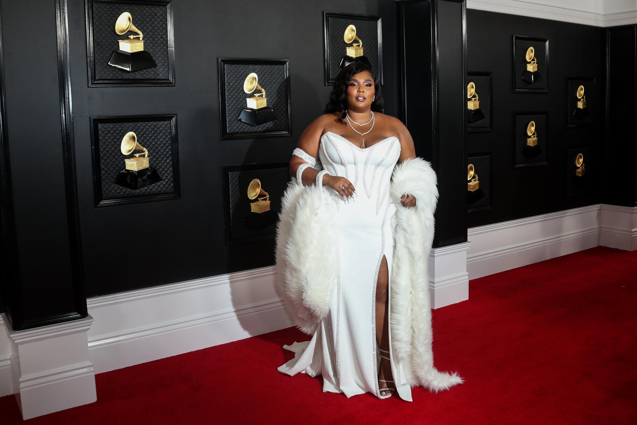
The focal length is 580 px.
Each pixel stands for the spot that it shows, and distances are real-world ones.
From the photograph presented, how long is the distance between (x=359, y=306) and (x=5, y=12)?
2.41m

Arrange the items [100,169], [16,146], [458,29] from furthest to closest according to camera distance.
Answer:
[458,29]
[100,169]
[16,146]

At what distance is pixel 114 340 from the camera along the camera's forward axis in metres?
3.82

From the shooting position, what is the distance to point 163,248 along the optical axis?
3.99 m

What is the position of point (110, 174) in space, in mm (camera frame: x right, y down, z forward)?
(-1326, -242, 3730)

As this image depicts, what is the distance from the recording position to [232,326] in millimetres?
4301

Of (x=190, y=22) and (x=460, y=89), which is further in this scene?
(x=460, y=89)

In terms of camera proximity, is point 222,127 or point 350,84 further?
point 222,127

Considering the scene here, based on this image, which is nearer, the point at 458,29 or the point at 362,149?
the point at 362,149

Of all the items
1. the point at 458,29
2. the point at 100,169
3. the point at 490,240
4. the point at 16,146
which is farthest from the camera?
the point at 490,240

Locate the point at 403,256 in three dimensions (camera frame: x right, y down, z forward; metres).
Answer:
(0.48, 0.25, 3.33)

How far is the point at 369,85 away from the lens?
3.32 meters

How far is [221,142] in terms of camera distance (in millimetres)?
4133

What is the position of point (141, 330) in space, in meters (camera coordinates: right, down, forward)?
(-1.19, 0.79, 3.93)

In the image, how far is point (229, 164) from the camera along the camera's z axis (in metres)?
4.18

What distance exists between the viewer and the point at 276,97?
4.32m

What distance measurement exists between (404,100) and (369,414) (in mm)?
2801

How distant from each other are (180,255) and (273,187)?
85 centimetres

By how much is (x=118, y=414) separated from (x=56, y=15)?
2.18m

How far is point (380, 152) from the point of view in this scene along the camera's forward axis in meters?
3.30

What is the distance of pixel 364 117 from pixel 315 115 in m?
1.19

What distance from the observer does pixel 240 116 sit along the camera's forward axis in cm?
418

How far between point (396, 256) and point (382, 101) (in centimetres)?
95
